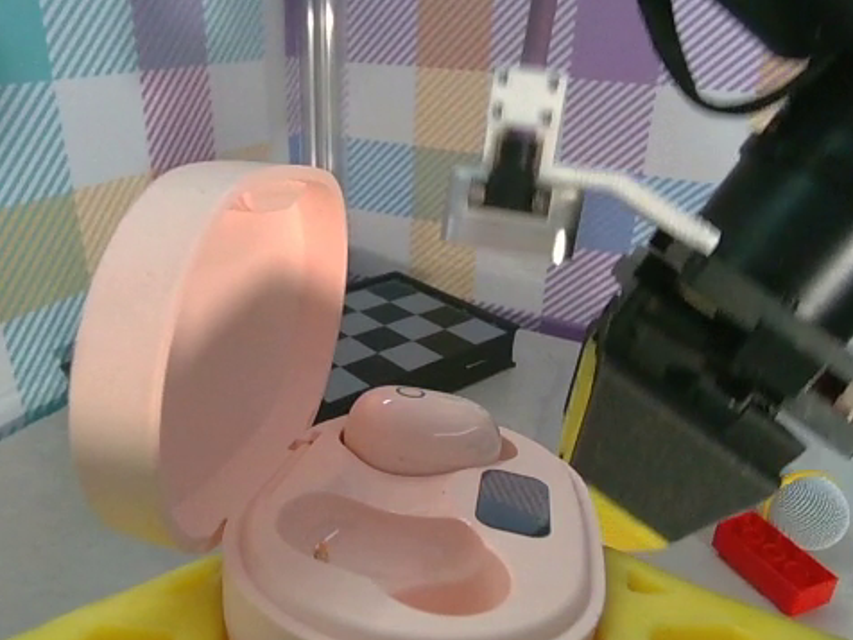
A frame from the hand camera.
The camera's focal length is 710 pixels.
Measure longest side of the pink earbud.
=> 20 mm end to end.
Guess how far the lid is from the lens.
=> About 81 mm.
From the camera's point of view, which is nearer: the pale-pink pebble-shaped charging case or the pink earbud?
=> That's the pale-pink pebble-shaped charging case.
